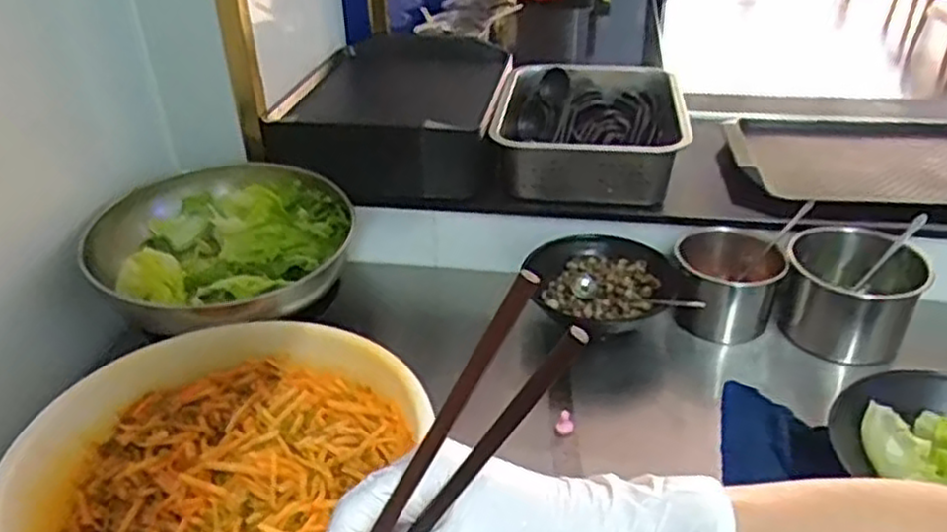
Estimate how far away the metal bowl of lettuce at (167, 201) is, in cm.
90.3
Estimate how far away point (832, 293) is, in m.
0.875
